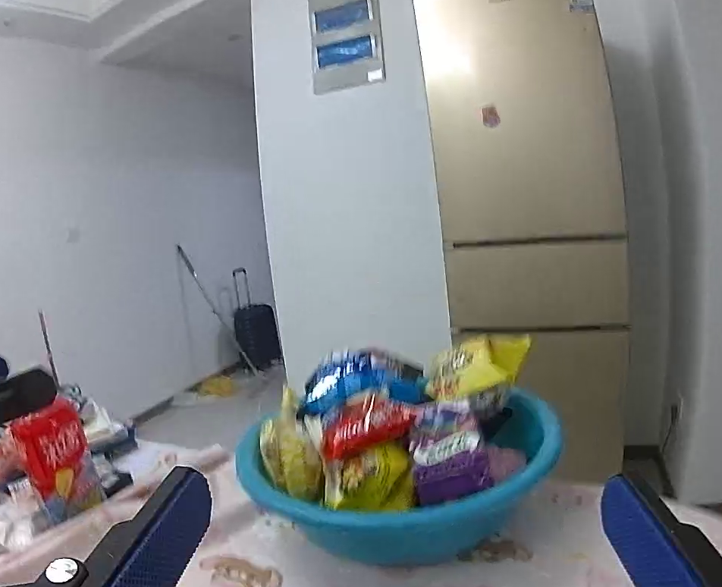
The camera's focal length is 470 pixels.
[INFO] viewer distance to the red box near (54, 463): 17 inches
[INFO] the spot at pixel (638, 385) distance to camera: 62 inches
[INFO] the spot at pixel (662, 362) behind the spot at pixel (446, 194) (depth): 11 inches
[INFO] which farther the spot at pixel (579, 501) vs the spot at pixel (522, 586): The spot at pixel (579, 501)
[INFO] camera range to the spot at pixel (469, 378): 18 inches
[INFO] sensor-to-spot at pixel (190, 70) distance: 119 inches
